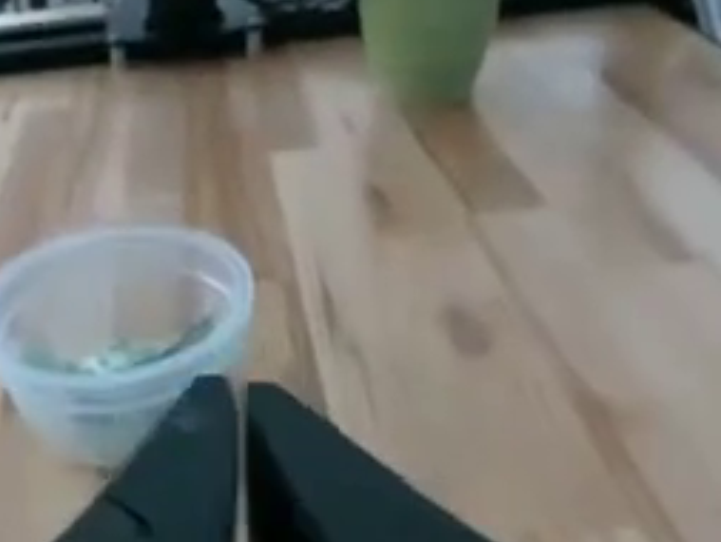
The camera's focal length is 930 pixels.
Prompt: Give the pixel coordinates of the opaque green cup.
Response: (428, 1)

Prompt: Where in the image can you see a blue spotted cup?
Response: Blue spotted cup not visible.

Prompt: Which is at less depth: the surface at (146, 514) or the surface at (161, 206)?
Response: The surface at (146, 514).

